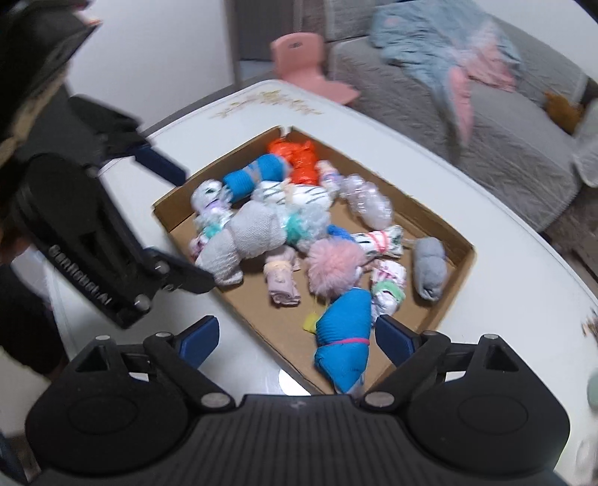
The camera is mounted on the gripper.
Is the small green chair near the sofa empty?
The small chair is pink, not green, and it looks empty.
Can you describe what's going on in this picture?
A shallow cardboard box full of small bundles of fabric and plastic, in colours such as blue, grey, white and orange-red, sits on a white table. A black gripper with blue pads is at the bottom of the view, and another black device with blue parts reaches in from the left. Behind the table are a grey sofa with a blanket on it and a small chair.
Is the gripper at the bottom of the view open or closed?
It's open.
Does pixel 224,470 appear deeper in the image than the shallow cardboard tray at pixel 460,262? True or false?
False.
